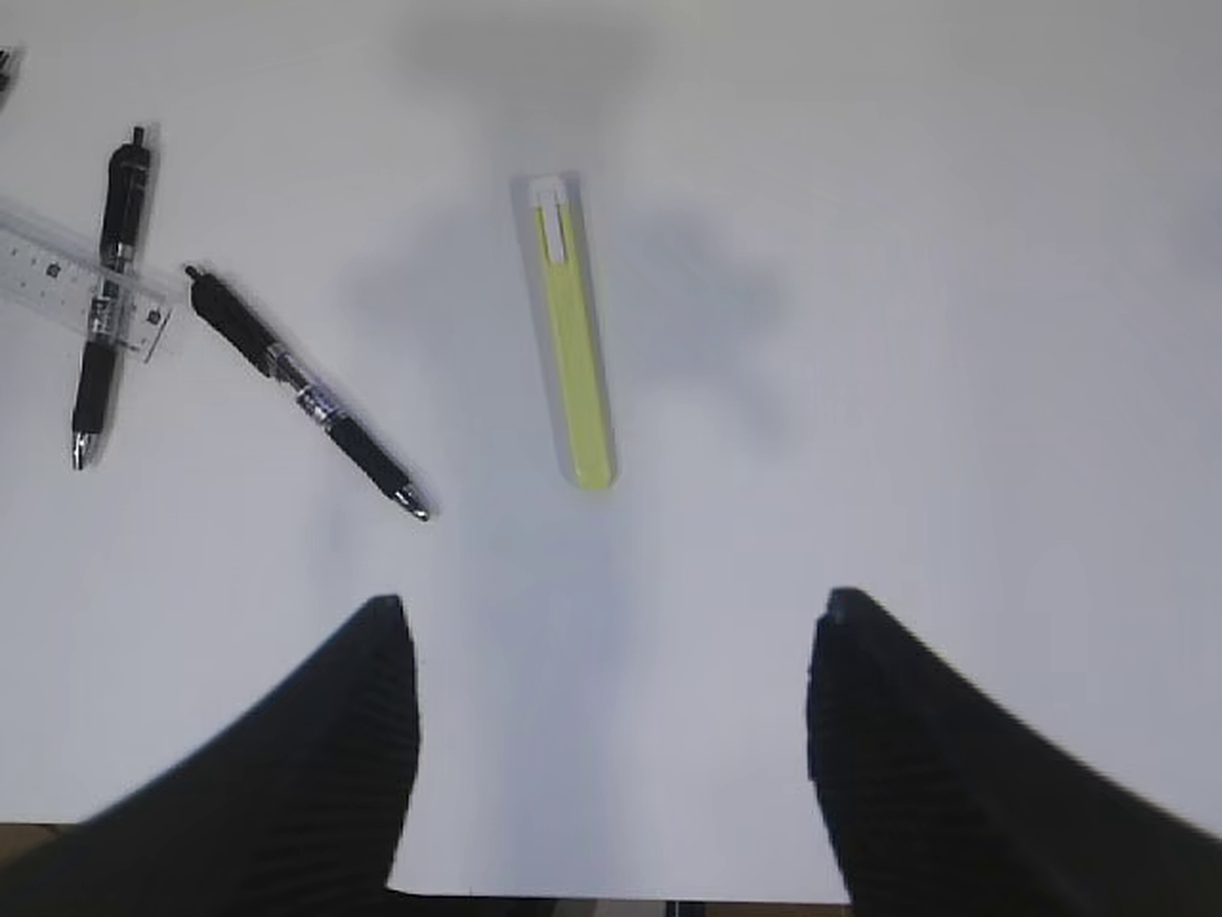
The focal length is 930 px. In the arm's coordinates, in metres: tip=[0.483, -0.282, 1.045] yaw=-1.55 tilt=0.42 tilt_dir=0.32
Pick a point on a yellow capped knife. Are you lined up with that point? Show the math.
Yellow capped knife: pixel (575, 327)
Where the gripper would land: (675, 466)
Error right in the picture ~ -0.040 m
Error up in the picture ~ 0.056 m
Picture right, in the arm's axes = (cos(yaw), sin(yaw)) = (cos(-1.55), sin(-1.55)) = (0.021, -1.000)
Picture up, in the arm's axes = (-sin(yaw), cos(yaw)) = (1.000, 0.021)
Move = error right * picture right + error up * picture up = -0.040 * (0.021, -1.000) + 0.056 * (1.000, 0.021) = (0.055, 0.041) m
Target = tip + move = (0.483, -0.282) + (0.055, 0.041) = (0.538, -0.241) m
Distance to move = sqrt(0.055**2 + 0.041**2) = 0.069 m
Lined up (within 0.02 m)? 0.069 >= 0.02, so no
